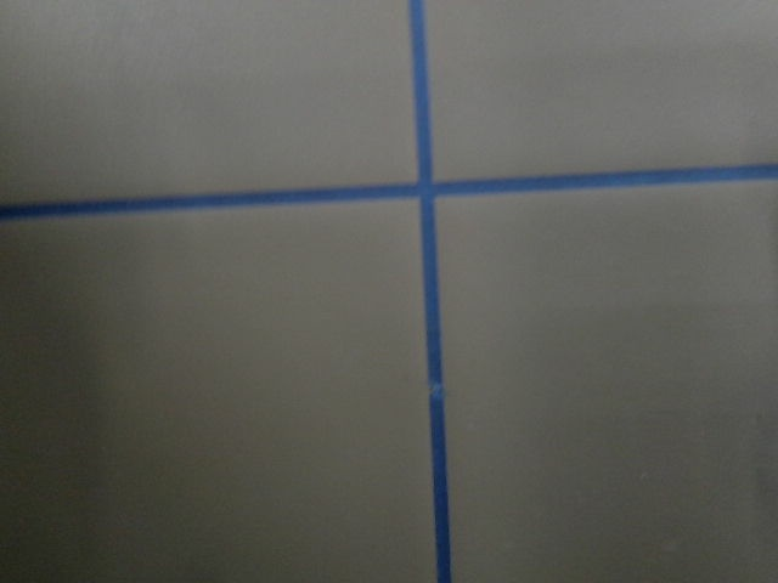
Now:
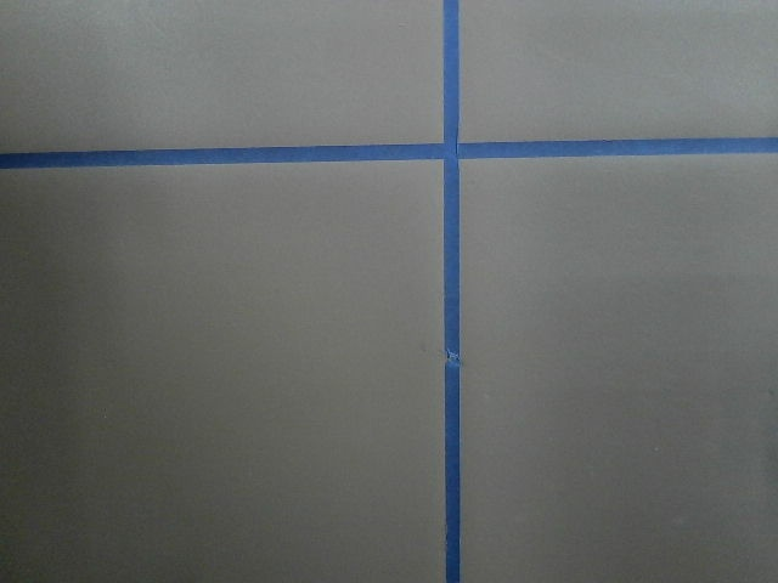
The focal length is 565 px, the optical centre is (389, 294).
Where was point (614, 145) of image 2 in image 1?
[586, 178]
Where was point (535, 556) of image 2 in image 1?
out of view
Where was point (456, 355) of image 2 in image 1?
[439, 386]
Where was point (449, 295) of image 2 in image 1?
[430, 329]
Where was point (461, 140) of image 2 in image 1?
[435, 179]
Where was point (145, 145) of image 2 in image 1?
[140, 195]
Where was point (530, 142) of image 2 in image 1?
[503, 179]
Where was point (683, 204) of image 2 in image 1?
[658, 233]
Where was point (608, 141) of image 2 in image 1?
[580, 175]
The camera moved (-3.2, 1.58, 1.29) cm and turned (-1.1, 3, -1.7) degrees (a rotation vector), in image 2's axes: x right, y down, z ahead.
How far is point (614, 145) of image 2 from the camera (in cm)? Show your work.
Same point in image 1: (586, 178)
Lens distortion: small
With the camera's turn undone = (586, 178) rotated by (1.1, -3, 1.7) degrees = (558, 174)
Disparity in x = 558 - 614 = -56 px
Pixels from centre = 558 - 389 = 169 px
Depth = (focal length × move right - pixels from centre × move ahead) / disparity = (565 × (-3.2) - 169 × 1.29) / (-56) = (-1808 - 218.01) / (-56) = -2026.01 / (-56) = 36.2 cm
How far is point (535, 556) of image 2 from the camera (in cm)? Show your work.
Same point in image 1: out of view, so can't triangulate
Estimated depth ≈ 38.6 cm
